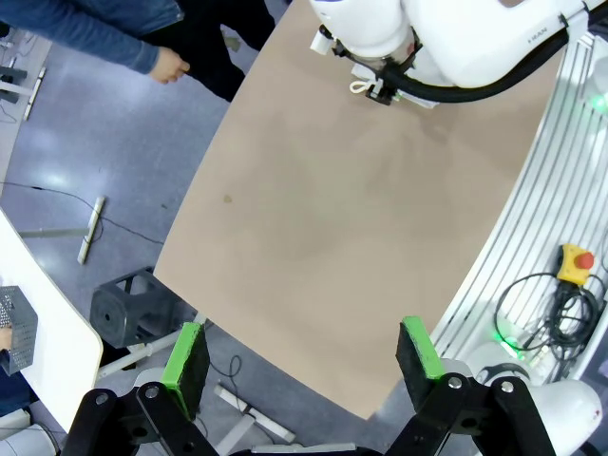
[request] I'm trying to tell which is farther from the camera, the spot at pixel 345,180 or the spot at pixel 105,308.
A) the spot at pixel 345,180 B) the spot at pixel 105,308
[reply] B) the spot at pixel 105,308
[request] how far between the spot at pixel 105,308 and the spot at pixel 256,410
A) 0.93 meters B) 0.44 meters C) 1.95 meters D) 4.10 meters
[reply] A) 0.93 meters
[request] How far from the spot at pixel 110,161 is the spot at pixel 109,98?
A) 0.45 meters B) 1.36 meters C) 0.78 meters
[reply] A) 0.45 meters
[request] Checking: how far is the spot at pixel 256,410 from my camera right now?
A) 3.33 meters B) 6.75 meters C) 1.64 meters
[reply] C) 1.64 meters
